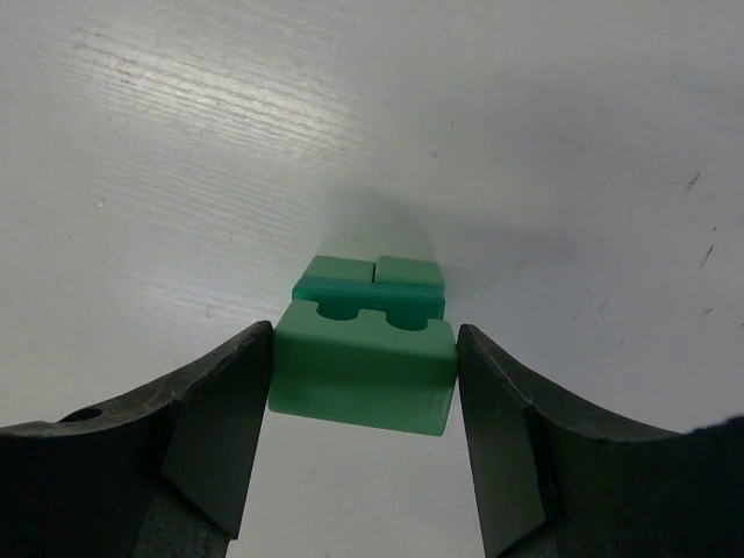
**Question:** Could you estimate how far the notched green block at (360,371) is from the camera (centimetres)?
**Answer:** 14.2

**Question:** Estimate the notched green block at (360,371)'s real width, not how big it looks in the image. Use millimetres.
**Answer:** 38

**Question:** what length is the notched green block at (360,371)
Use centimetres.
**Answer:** 5.6

